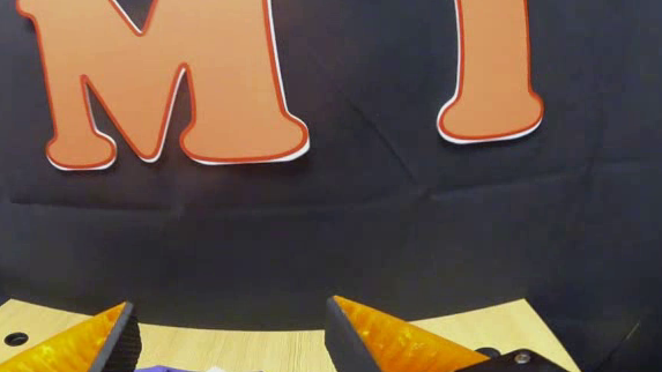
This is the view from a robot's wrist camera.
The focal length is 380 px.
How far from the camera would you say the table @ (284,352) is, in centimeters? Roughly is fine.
58 cm, roughly.
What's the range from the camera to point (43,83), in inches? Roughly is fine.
It's roughly 14 in from the lens.
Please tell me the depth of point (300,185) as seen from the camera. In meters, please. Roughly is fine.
It's about 0.46 m away.
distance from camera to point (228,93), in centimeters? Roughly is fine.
Maybe 39 cm.
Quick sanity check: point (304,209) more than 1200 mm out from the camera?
No
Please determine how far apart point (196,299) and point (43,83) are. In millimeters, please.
About 453 mm, straight-line.
